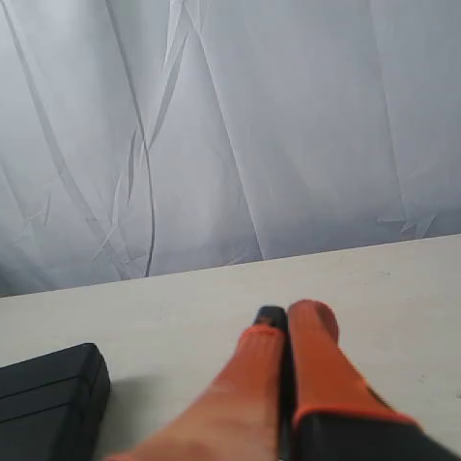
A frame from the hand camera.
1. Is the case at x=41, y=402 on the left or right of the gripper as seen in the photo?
left
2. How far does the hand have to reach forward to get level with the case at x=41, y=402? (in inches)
9.7
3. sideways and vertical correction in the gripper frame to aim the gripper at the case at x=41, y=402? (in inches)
left by 8.6 / down by 9.4
